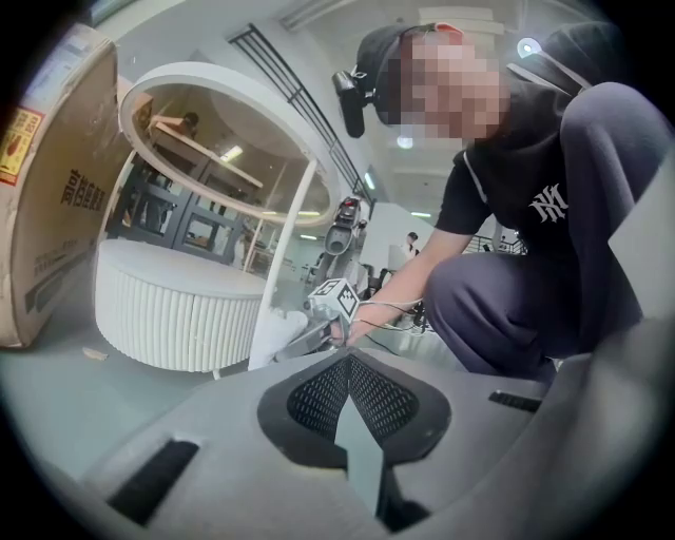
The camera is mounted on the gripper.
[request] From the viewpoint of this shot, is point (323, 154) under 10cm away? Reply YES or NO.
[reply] NO
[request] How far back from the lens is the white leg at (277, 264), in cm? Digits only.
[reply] 19.4
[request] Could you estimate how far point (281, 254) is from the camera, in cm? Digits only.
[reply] 19.6
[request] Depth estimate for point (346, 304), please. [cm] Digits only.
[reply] 30.2
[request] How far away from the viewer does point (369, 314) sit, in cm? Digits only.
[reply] 36.4
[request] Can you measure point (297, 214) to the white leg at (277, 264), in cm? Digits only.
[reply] 7.2
